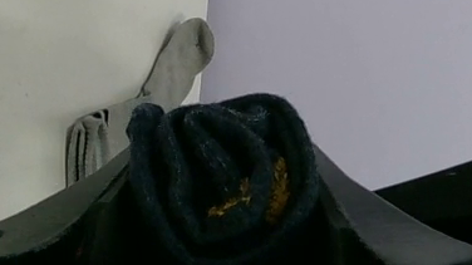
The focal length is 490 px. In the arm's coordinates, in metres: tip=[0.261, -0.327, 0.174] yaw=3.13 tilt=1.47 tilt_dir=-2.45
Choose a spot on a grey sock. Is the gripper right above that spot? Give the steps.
Grey sock: at (96, 135)
Where the gripper would land: (227, 145)
Offset right in the image ≈ 0.195 m, ignoring height (the point only appears left of the landing spot because of the viewpoint)
Offset up in the image ≈ -0.059 m, ignoring height (the point only appears above the landing spot because of the viewpoint)
Image right, in the arm's axes = (cos(yaw), sin(yaw)) = (cos(3.13), sin(3.13)) = (-1.000, 0.012)
Image up, in the arm's axes = (-sin(yaw), cos(yaw)) = (-0.012, -1.000)
Move = offset right × image right + offset up × image up = 0.195 × (-1.000, 0.012) + (-0.059) × (-0.012, -1.000) = (-0.194, 0.061) m
New position = tip + move = (0.261, -0.327) + (-0.194, 0.061) = (0.067, -0.266) m
Distance to move = √((-0.194)² + 0.061²) = 0.203 m
Lined up (within 0.02 m)? 0.203 ≥ 0.02, so no
